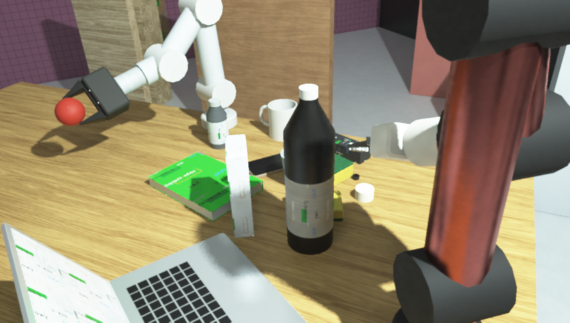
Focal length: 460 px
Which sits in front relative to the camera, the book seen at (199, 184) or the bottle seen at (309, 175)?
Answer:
bottle
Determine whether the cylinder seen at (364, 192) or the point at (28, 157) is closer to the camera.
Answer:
cylinder seen at (364, 192)
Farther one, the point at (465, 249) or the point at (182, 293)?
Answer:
point at (182, 293)
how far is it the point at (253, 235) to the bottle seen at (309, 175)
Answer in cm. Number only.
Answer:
21.2
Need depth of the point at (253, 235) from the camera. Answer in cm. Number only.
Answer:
90.5
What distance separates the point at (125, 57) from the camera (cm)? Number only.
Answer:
240.4
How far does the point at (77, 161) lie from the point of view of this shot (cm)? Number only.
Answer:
119.4
